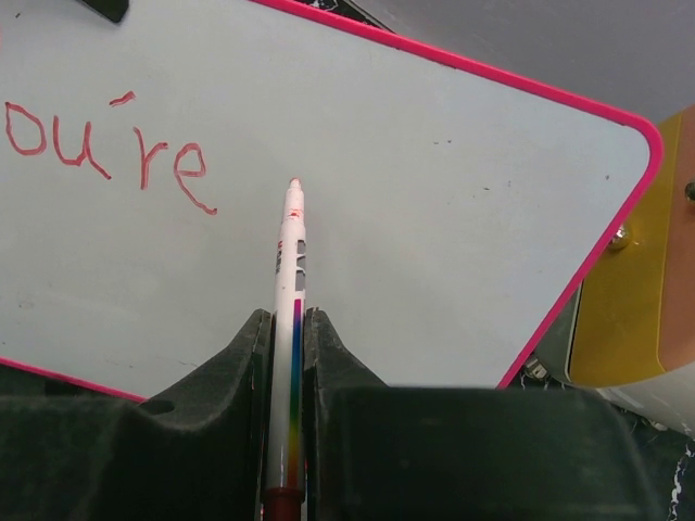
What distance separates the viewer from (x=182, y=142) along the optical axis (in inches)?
9.77

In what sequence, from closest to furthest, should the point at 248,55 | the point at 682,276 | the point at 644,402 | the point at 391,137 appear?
the point at 248,55
the point at 391,137
the point at 682,276
the point at 644,402

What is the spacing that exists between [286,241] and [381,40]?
0.12 metres

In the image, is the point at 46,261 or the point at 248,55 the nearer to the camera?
the point at 248,55

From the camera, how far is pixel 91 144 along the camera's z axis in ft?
0.81

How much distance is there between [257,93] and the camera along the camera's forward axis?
0.24 meters

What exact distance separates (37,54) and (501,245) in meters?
0.27

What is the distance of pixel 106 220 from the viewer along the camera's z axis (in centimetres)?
27.0

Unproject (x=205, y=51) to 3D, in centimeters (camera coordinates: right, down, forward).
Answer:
(-7.0, -10.3, 22.7)

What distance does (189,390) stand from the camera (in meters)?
0.08

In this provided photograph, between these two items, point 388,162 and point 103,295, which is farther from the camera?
point 103,295

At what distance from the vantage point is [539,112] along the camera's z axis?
0.809 ft

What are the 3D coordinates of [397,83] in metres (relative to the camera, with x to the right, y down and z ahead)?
(0.025, -0.089, 0.238)

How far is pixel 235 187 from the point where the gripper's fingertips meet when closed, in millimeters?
136

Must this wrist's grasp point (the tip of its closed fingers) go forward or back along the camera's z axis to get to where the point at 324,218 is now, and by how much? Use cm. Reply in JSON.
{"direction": "forward", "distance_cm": 12.5}

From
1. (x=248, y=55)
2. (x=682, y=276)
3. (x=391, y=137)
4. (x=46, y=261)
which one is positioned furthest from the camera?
(x=682, y=276)

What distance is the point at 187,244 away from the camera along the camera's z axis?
0.914 ft

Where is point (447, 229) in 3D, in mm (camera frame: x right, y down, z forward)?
(58, -18, 279)

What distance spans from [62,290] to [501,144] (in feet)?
0.92

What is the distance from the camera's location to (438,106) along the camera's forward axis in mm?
244

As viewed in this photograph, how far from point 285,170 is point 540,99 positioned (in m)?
0.14

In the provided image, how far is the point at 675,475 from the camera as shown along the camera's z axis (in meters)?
0.46

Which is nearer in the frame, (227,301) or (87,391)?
(227,301)

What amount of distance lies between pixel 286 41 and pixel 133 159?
104 millimetres

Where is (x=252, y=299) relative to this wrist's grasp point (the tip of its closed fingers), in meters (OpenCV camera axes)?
(-0.043, 0.006, 0.151)

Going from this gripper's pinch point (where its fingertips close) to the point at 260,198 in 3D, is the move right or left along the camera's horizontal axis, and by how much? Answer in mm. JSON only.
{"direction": "left", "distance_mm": 31}

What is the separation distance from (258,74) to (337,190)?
0.07 meters
